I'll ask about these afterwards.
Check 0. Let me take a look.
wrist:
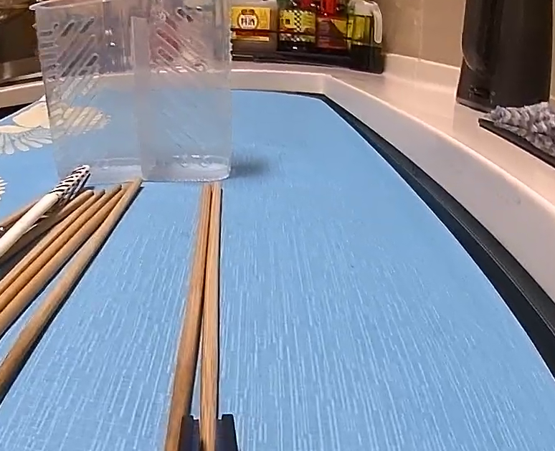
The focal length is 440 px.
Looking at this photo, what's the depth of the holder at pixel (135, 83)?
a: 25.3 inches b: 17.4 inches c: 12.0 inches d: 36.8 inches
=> c: 12.0 inches
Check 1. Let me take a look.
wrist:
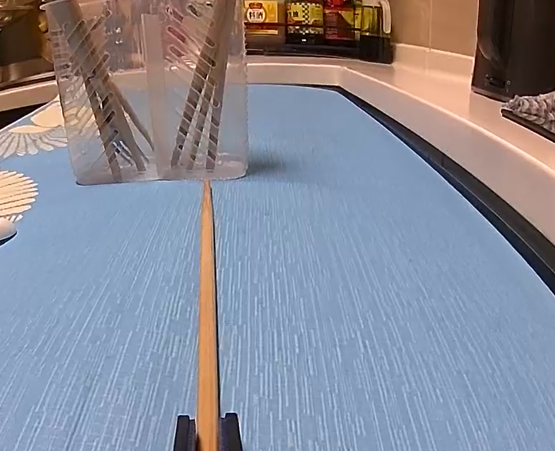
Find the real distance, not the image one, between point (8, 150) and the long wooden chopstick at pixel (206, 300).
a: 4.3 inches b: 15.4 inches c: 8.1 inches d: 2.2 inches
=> b: 15.4 inches
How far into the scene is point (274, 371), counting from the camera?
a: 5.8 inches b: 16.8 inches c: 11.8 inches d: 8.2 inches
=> a: 5.8 inches
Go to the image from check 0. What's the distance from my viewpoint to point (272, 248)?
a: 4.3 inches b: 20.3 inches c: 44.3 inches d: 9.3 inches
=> d: 9.3 inches
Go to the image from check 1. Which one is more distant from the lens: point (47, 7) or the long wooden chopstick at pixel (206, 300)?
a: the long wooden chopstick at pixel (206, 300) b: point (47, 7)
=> b: point (47, 7)
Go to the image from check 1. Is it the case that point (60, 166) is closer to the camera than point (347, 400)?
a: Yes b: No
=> b: No
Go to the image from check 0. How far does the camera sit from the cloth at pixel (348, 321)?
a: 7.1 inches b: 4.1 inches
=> a: 7.1 inches
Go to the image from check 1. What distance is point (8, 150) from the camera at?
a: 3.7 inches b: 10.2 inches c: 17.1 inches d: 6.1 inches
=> c: 17.1 inches
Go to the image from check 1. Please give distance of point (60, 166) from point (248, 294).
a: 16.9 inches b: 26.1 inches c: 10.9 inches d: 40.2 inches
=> c: 10.9 inches
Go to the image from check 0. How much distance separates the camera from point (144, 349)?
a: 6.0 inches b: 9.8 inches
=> a: 6.0 inches
